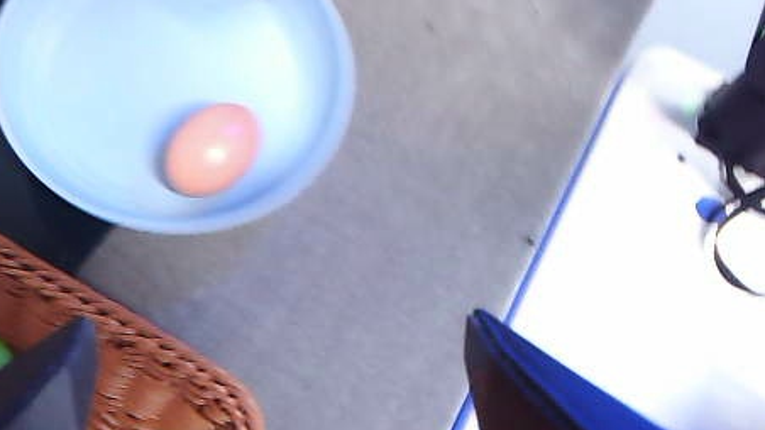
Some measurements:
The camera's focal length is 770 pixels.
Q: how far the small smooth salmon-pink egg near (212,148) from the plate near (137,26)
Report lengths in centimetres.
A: Approximately 10.1 centimetres.
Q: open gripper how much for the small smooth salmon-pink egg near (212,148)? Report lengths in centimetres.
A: Something like 5.1 centimetres.
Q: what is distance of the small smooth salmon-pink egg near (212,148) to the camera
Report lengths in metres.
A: Roughly 0.416 metres.
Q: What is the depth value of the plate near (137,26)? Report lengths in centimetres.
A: 46.3 centimetres.
